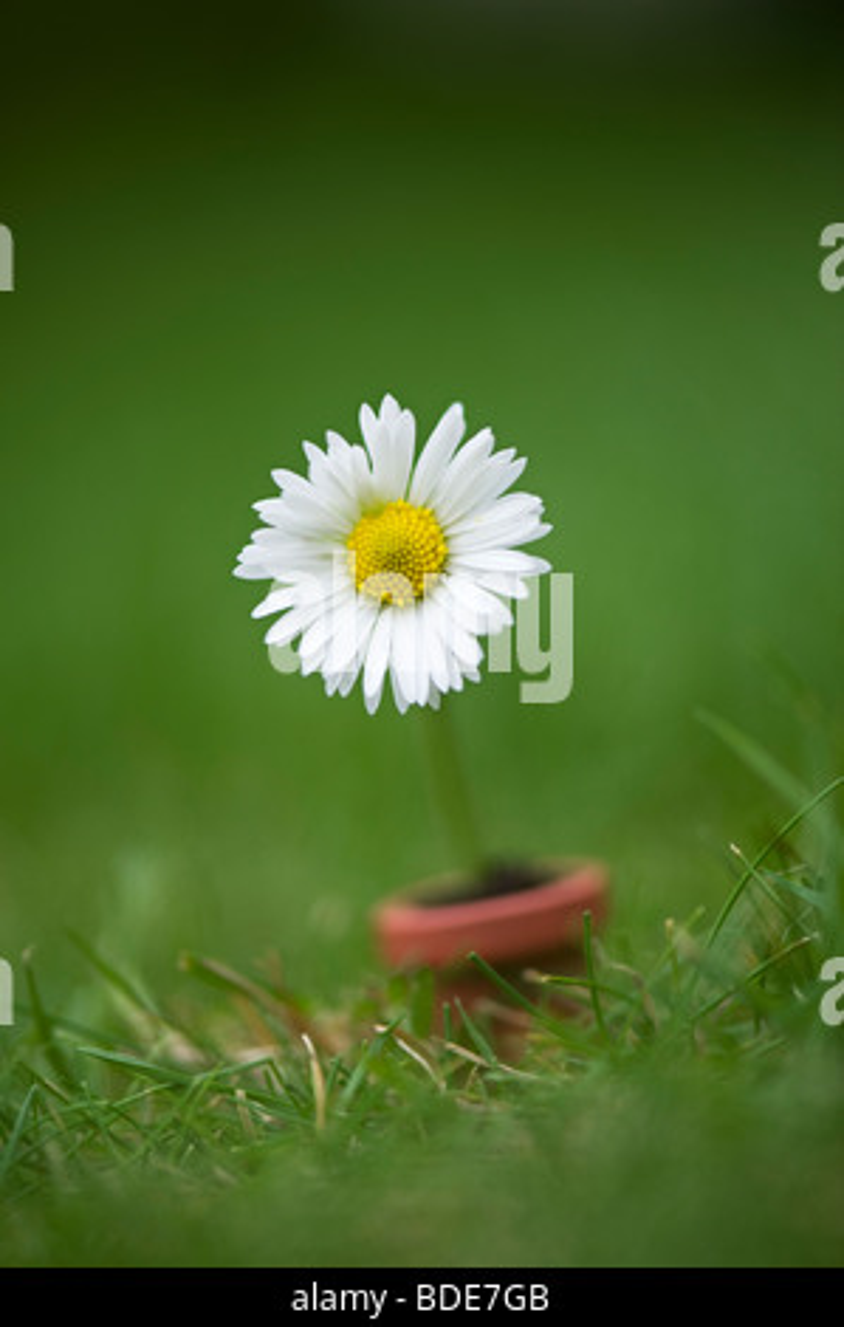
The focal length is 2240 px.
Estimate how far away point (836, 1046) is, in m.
0.157
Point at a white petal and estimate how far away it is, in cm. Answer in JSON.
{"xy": [436, 455], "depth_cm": 16.7}
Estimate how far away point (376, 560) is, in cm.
16.8
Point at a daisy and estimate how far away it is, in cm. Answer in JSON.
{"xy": [396, 557], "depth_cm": 16.8}
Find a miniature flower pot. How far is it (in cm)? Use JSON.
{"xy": [492, 924], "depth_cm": 19.4}
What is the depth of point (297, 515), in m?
0.167
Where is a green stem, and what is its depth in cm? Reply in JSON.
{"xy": [453, 789], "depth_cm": 20.0}
